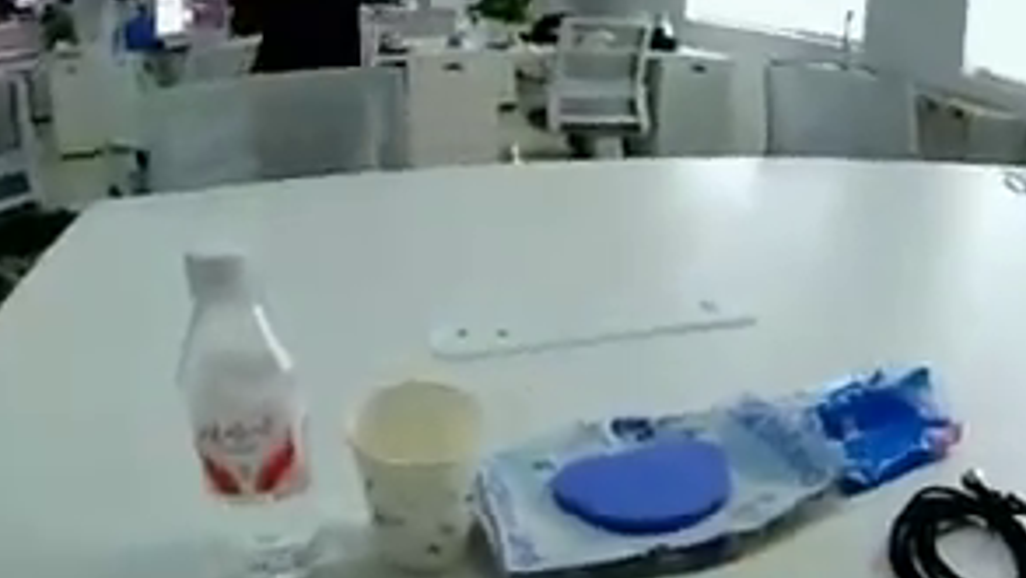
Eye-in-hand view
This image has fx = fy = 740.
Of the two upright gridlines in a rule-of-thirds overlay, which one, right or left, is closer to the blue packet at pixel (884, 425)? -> Right.
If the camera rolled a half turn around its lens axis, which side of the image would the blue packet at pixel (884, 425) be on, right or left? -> Left.
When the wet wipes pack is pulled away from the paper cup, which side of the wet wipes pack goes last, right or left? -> Left.
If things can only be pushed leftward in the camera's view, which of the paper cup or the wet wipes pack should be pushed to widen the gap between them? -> The paper cup.
